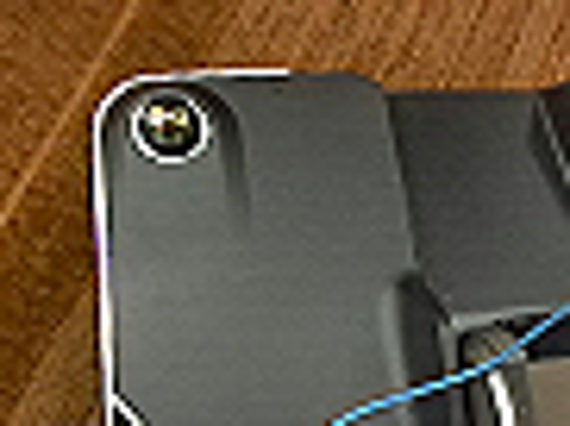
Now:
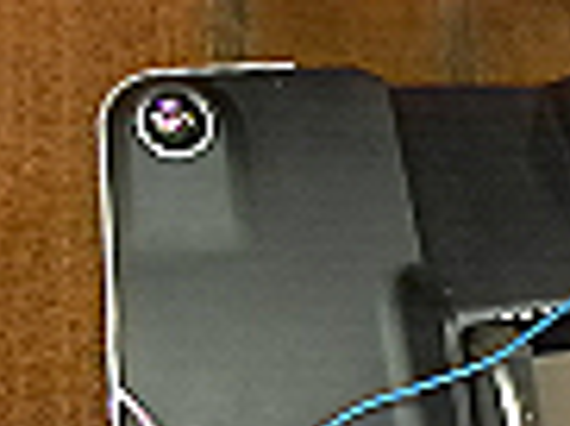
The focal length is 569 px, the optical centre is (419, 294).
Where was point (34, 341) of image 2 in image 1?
[51, 157]
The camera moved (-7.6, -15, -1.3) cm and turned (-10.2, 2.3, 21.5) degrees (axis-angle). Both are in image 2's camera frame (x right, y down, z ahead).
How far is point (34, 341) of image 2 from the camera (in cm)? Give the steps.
Match in image 1: (51, 157)
Lens distortion: small
Corrected for the turn = (51, 157) rotated by (10.2, -2.3, -21.5) degrees = (-43, 204)
Parallax in y = 204 - 341 = -137 px
Pixels from centre = 204 - 294 = -90 px
Depth = (focal length * move down - pixels from centre * move ahead) / parallax = (569 * (-15) - (-90) * (-1.3)) / (-137) = (-8535 - 117) / (-137) = -8652 / (-137) = 63.2 cm
